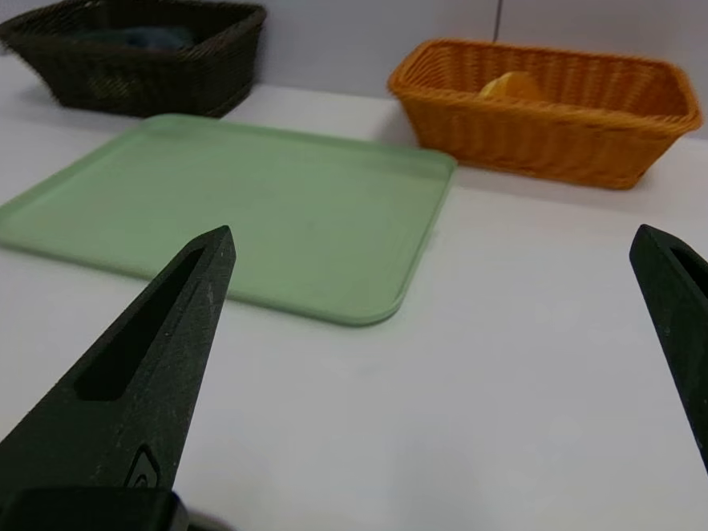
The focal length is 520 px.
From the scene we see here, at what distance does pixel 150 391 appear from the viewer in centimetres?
7.8

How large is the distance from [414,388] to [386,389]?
0.057 feet

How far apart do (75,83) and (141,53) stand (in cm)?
14.0

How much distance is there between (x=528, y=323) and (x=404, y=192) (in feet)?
0.641

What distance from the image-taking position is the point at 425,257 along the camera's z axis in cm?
42.6

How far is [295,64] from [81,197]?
35.7 centimetres

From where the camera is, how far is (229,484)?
0.911 ft

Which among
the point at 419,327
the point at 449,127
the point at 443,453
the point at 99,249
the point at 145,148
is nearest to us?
the point at 443,453

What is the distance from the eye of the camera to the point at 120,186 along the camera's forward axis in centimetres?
52.7

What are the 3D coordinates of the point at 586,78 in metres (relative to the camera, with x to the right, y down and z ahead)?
(0.267, -0.215, 0.579)

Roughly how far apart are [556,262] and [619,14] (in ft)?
1.091

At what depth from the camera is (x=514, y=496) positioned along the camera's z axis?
26.5 cm

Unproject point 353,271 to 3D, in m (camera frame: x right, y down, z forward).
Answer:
(0.000, 0.005, 0.411)

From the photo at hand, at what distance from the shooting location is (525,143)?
19.61 inches

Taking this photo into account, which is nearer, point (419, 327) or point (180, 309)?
point (180, 309)

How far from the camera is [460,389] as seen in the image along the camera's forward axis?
31.9 centimetres

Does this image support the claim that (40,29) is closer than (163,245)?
No

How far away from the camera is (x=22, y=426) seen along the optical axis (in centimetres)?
7.0

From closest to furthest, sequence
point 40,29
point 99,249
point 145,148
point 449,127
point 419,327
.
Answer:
point 419,327
point 99,249
point 449,127
point 145,148
point 40,29

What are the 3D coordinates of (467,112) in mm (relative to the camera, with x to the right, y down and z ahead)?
(109, -146, 489)

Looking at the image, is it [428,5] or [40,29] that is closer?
[428,5]

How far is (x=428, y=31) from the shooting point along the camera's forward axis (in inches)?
25.17

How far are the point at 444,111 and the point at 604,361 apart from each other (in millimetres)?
281
